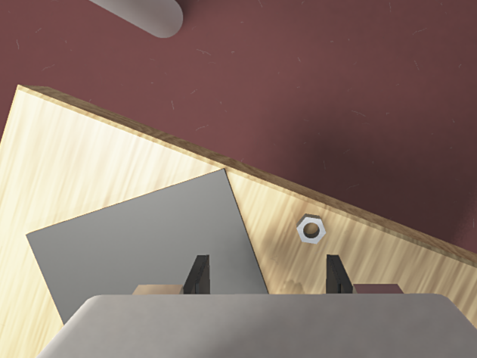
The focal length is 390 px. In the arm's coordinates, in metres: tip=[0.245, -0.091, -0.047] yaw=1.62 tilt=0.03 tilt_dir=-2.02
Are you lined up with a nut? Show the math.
Nut: pixel (313, 236)
Spot straight below the gripper: (270, 237)
Offset right in the picture ≈ 0.022 m
Offset up in the picture ≈ 0.003 m
Picture right, in the arm's axes = (cos(yaw), sin(yaw)) = (cos(1.62), sin(1.62)) = (-0.049, 0.999)
Picture up, in the arm's axes = (-sin(yaw), cos(yaw)) = (-0.999, -0.049)
Move = offset right × picture right + offset up × picture up = 0.022 × (-0.049, 0.999) + 0.003 × (-0.999, -0.049) = (-0.004, 0.022) m
Target = tip + move = (0.245, -0.091) + (-0.004, 0.022) = (0.241, -0.069) m
Length of the move = √((-0.004)² + 0.022²) = 0.022 m
Lined up (within 0.02 m)? 0.022 ≥ 0.02, so no
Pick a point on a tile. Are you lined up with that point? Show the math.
Tile: pixel (150, 244)
Spot straight below the gripper: (270, 237)
Offset right in the picture ≈ -0.062 m
Offset up in the picture ≈ -0.003 m
Picture right, in the arm's axes = (cos(yaw), sin(yaw)) = (cos(1.62), sin(1.62)) = (-0.049, 0.999)
Picture up, in the arm's axes = (-sin(yaw), cos(yaw)) = (-0.999, -0.049)
Move = offset right × picture right + offset up × picture up = -0.062 × (-0.049, 0.999) + (-0.003) × (-0.999, -0.049) = (0.006, -0.062) m
Target = tip + move = (0.245, -0.091) + (0.006, -0.062) = (0.251, -0.153) m
Length of the move = √(0.006² + (-0.062)²) = 0.062 m
Lined up (within 0.02 m)? 0.062 ≥ 0.02, so no
